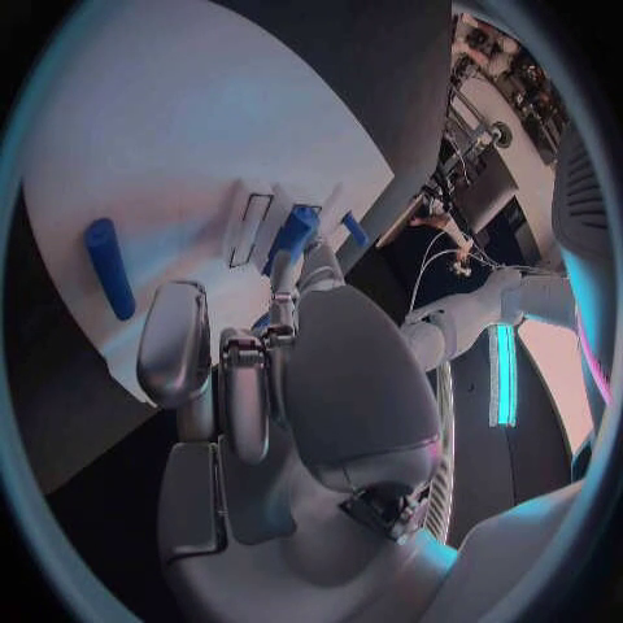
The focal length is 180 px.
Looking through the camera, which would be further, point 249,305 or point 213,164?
point 249,305

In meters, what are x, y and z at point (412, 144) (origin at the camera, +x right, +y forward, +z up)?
(0.166, 0.196, 0.208)

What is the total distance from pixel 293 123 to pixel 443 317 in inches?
14.93

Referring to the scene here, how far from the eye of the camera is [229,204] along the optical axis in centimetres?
9.6

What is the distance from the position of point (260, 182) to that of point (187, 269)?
0.071m

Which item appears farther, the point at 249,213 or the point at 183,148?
the point at 249,213

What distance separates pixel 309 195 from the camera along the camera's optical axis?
145mm

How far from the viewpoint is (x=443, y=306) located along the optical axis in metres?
0.310

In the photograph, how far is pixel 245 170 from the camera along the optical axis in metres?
0.086

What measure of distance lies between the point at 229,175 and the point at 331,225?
0.161m

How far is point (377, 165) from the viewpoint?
18.2 centimetres

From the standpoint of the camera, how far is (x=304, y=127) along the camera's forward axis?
8.7 cm

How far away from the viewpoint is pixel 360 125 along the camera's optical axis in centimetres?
11.1

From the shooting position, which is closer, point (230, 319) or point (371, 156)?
point (371, 156)

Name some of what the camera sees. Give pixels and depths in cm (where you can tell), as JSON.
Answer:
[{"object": "plain cylinder", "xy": [110, 269]}, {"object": "white board", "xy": [156, 144]}, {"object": "blue peg", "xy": [293, 234], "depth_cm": 12.4}]

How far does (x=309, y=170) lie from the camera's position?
0.121 metres

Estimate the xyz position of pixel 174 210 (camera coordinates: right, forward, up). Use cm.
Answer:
(-6.9, 7.1, 4.2)

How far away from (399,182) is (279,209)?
32.1 centimetres
